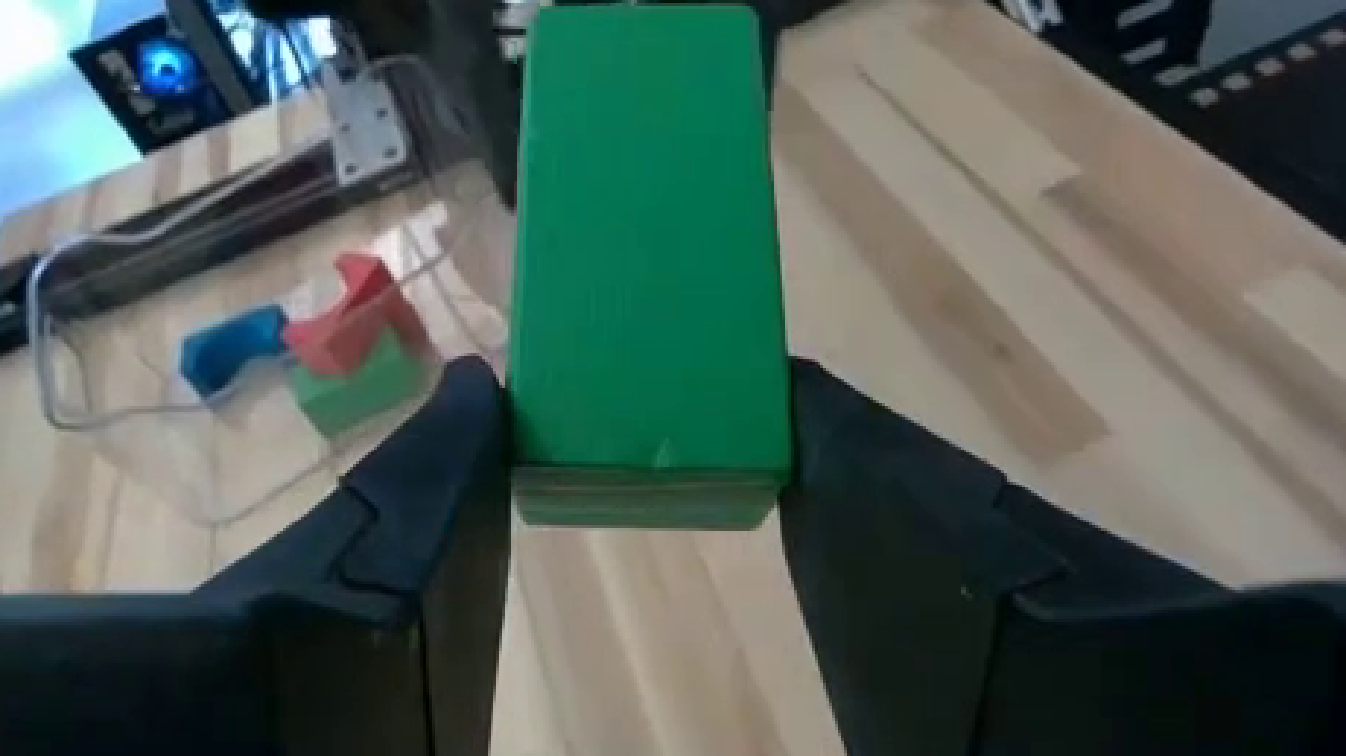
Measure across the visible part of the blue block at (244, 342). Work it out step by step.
True size ≈ 6.4 cm
Edge pixels: (182, 374), (284, 323)
Size in pixels = √((284 - 182)² + (374 - 323)²) = 114 px
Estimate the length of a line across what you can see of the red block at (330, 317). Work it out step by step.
True size ≈ 6.2 cm
Edge pixels: (285, 331), (400, 298)
Size in pixels = √((400 - 285)² + (331 - 298)²) = 120 px
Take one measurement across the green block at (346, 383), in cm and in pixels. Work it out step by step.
True size ≈ 6.0 cm
Edge pixels: (302, 406), (406, 354)
Size in pixels = √((406 - 302)² + (406 - 354)²) = 116 px
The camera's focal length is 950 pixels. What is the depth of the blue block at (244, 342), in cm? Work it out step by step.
Distance from the camera = focal length × true size / size in pixels = 950 × 6.4 / 114 = 53.3 cm
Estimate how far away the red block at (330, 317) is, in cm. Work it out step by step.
Distance from the camera = focal length × true size / size in pixels = 950 × 6.2 / 120 = 49.1 cm
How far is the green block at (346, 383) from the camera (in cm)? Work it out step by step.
Distance from the camera = focal length × true size / size in pixels = 950 × 6.0 / 116 = 49.1 cm
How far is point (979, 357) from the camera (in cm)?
43.0
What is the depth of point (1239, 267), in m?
0.423
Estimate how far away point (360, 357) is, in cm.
49.7
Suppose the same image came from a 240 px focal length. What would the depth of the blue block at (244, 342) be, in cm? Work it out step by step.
Distance from the camera = focal length × true size / size in pixels = 240 × 6.4 / 114 = 13.5 cm
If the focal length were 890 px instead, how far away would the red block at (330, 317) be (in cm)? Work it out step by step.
Distance from the camera = focal length × true size / size in pixels = 890 × 6.2 / 120 = 46.0 cm
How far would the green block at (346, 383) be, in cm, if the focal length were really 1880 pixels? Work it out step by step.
Distance from the camera = focal length × true size / size in pixels = 1880 × 6.0 / 116 = 97.2 cm
